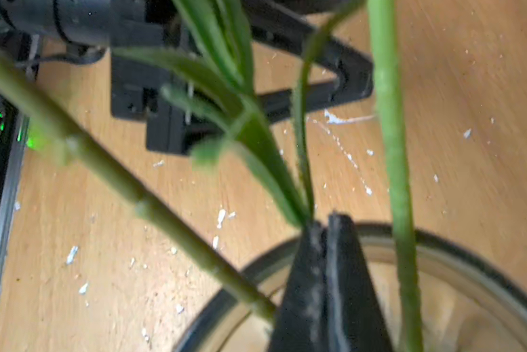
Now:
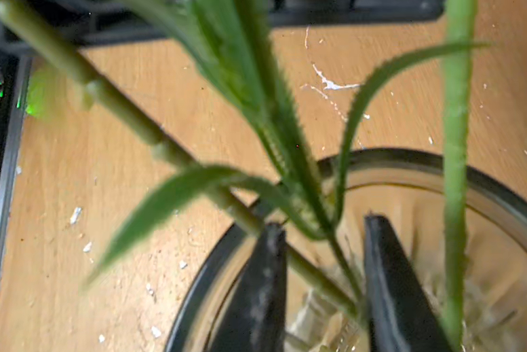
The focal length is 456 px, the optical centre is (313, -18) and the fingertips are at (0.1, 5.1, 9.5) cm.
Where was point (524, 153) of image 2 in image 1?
out of view
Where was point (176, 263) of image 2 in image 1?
[172, 307]
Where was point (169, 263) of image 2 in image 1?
[166, 307]
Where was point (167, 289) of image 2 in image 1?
[163, 336]
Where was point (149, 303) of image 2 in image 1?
[144, 350]
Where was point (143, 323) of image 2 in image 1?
out of view
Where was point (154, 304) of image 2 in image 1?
out of view
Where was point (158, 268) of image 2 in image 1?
[154, 312]
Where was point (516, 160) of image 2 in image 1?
[526, 200]
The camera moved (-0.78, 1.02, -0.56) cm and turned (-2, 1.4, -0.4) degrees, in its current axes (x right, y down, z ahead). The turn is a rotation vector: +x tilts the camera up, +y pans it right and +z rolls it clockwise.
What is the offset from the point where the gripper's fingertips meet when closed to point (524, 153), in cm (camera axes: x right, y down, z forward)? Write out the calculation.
In image 1: out of view, so can't triangulate
Depth by eye ≈ 31.0 cm
Right of the camera ≈ 14.4 cm
Down from the camera ≈ 10.8 cm
Offset = (right, down, depth) - fingertips = (14.4, 10.8, 31.0) - (0.1, 5.1, 9.5) = (14.3, 5.7, 21.5) cm
Would closing now pinch that exact spot? no
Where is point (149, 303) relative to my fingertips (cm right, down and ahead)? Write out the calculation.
In image 1: (144, 350)
Lens distortion: small
Corrected for the turn = (144, 350) rotated by (2, -1.4, 0.4) degrees = (133, 326)
Parallax in y = 326 - 303 = 23 px
Pixels from centre = 326 - (-18) = 344 px
Depth = (focal length * move down - pixels from centre * move ahead) / parallax = (456 * 1.02 - 344 * (-0.56)) / 23 = (465.12 - (-192.64)) / 23 = 657.76 / 23 = 28.6 cm
Right of the camera ≈ -10.3 cm
Down from the camera ≈ 18.8 cm
Offset = (right, down, depth) - fingertips = (-10.3, 18.8, 28.6) - (0.1, 5.1, 9.5) = (-10.4, 13.7, 19.1) cm
Would closing now pinch that exact spot? no
